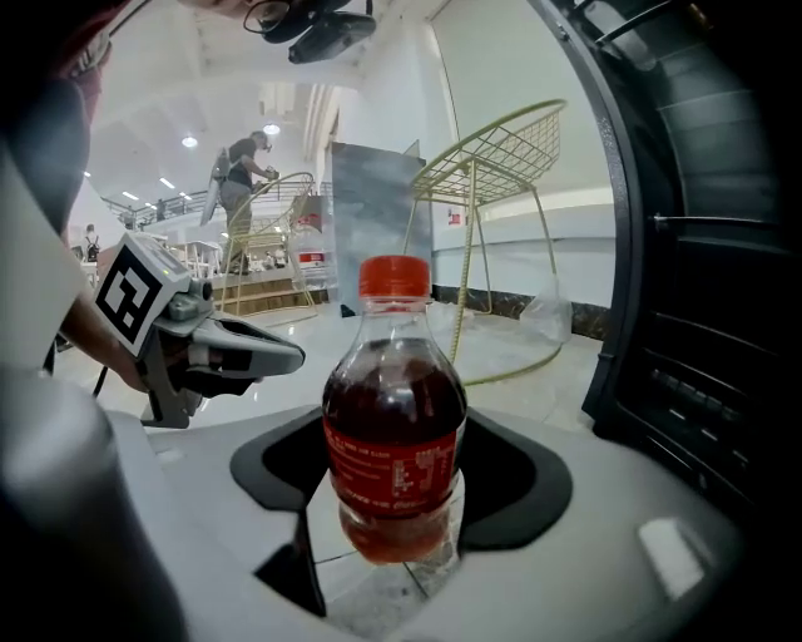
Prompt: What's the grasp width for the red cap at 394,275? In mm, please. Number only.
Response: 17

